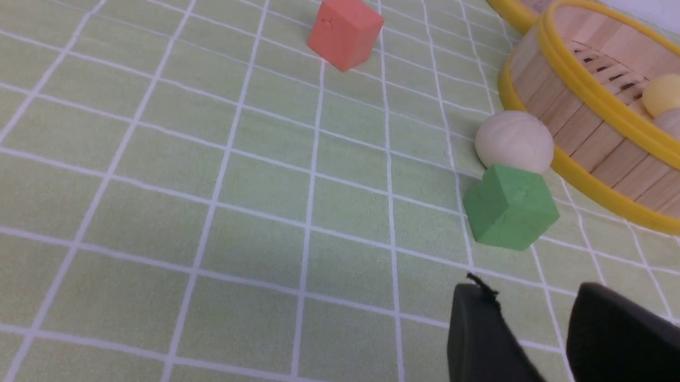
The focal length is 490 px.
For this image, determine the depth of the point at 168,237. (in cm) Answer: It's roughly 21.6 centimetres from the lens.
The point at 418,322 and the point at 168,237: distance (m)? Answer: I get 0.122 metres.
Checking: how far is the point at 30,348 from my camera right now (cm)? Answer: Roughly 16.8 centimetres from the viewpoint.
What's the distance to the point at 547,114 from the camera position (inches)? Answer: Approximately 14.6 inches.
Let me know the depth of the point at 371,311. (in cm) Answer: The depth is 23.0 centimetres.
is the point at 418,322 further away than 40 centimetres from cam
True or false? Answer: False
